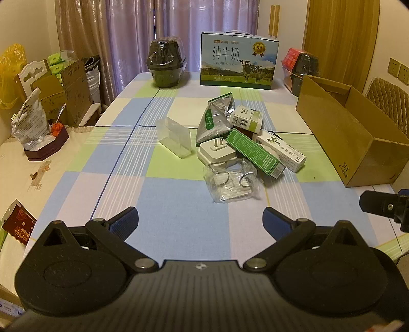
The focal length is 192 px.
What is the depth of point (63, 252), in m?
0.054
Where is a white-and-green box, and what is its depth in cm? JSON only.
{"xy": [247, 119], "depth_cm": 39.9}
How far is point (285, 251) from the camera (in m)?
0.066
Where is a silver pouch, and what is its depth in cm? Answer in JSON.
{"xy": [216, 119], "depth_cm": 42.4}
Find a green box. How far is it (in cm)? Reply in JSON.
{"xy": [255, 152], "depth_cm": 32.7}
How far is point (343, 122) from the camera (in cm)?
32.6
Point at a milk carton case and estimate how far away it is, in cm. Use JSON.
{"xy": [238, 61], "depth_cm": 60.5}
